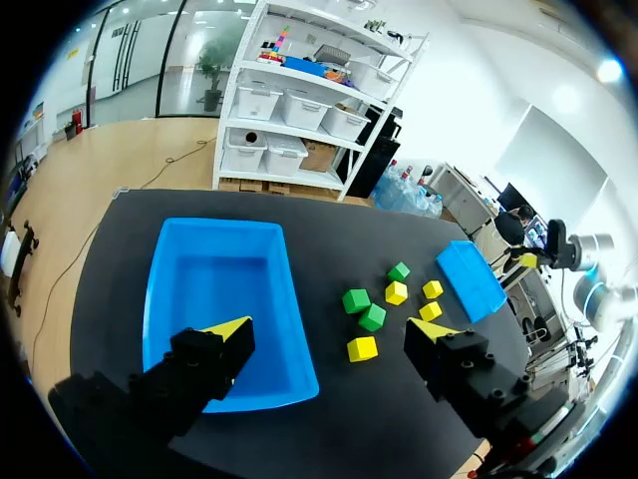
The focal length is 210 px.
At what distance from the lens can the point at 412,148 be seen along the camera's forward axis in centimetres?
222.4

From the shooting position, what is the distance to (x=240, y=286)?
278mm

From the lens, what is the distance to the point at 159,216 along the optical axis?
284mm

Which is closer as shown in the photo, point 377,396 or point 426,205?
point 377,396

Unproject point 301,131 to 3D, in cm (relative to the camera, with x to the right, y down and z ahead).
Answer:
(-18.6, -77.0, 128.0)

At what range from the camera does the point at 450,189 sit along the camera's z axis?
104.80 inches

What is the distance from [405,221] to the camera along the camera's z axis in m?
0.609

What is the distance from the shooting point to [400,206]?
1.850 metres

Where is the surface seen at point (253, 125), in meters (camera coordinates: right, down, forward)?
(-0.481, -0.761, 1.130)

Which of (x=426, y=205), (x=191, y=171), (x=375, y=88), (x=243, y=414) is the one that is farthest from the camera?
(x=426, y=205)

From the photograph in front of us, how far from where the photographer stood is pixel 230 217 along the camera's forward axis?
0.351 metres

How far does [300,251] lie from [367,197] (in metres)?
1.849

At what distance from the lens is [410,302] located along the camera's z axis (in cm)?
39.1

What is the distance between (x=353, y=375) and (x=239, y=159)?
147.7 cm

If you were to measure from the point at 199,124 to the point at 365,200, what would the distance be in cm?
223.0

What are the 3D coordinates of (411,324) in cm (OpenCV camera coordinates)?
(4.3, 4.3, 9.9)

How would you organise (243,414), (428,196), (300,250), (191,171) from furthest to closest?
(428,196)
(191,171)
(300,250)
(243,414)

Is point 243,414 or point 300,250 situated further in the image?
point 300,250

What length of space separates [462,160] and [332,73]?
2457 mm

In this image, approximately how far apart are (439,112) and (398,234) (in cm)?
235.2

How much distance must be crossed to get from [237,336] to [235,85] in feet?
4.527

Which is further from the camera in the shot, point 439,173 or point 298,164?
point 439,173

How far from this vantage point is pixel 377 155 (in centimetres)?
171.5
